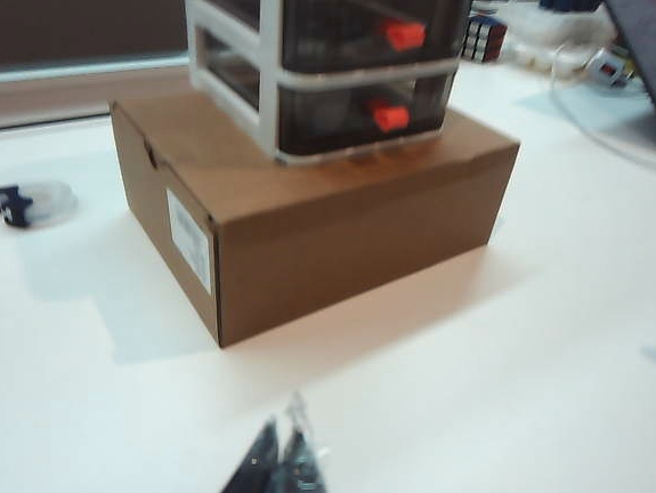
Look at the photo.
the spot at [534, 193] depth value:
19.5 in.
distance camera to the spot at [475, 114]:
25.6 in.
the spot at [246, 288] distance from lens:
11.5 in.
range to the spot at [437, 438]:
10.7 in.
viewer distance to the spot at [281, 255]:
11.7 in.
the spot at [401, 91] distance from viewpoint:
12.6 in.
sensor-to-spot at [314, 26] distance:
10.3 in.
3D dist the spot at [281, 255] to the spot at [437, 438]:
5.1 in.
